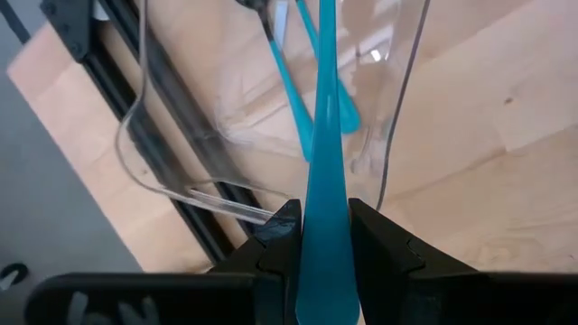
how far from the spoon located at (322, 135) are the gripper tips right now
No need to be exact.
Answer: 0.03 m
